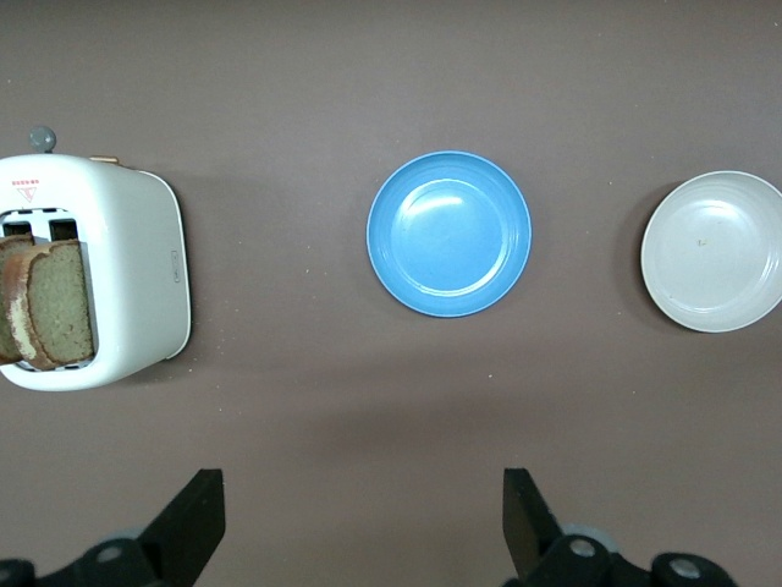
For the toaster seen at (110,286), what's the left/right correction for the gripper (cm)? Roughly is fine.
26 centimetres to the left

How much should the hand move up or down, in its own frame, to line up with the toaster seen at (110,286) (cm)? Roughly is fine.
5 centimetres up

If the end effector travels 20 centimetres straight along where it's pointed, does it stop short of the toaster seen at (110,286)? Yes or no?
Yes

